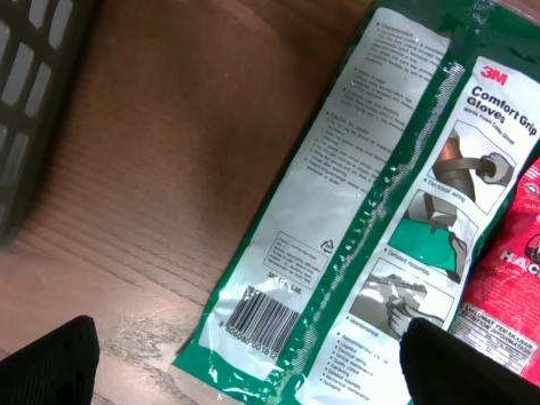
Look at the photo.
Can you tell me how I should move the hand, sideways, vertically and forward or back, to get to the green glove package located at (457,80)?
5.1 inches right, 1.7 inches up, 6.6 inches forward
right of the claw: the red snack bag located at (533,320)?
yes
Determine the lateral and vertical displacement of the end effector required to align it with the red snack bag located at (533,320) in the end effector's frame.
6.5 inches right, 3.1 inches down
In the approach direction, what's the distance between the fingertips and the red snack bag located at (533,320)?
3.5 inches
